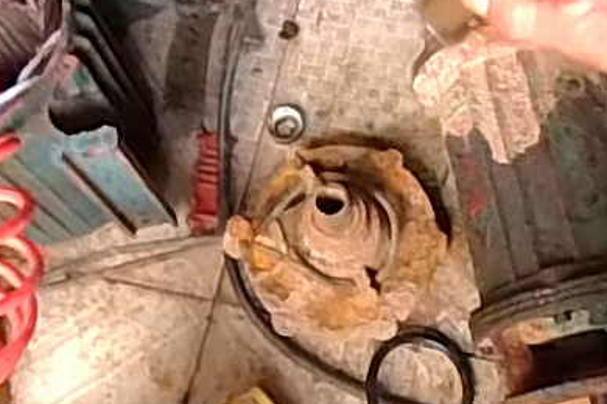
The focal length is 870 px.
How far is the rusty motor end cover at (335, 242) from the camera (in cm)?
63.3
